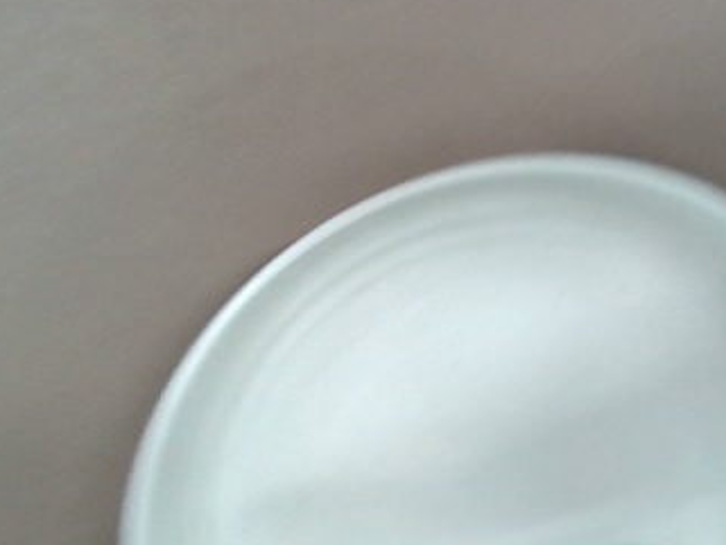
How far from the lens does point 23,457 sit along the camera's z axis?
0.23 metres

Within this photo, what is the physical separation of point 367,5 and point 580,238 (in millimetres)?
75

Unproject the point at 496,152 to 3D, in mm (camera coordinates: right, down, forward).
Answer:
(34, -30, 221)

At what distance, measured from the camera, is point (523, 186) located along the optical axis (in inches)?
8.12

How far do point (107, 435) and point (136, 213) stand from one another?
0.06 meters

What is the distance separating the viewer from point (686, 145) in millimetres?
222

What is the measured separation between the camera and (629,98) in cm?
22.0

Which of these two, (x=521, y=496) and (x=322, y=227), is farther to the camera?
(x=521, y=496)

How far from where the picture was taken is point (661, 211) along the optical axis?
0.677 ft

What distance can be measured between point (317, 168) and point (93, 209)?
5.3cm

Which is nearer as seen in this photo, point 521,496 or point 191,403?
point 191,403

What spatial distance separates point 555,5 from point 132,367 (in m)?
0.14

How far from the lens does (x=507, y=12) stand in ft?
0.71

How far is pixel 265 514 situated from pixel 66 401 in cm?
5.6

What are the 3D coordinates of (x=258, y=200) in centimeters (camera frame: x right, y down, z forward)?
(-2.4, -1.7, 22.2)

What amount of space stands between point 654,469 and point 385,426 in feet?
0.25

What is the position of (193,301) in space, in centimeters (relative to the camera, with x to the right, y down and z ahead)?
(-4.1, 0.8, 22.5)

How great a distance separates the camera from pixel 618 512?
230mm

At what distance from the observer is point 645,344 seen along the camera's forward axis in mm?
222

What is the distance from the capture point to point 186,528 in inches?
8.47
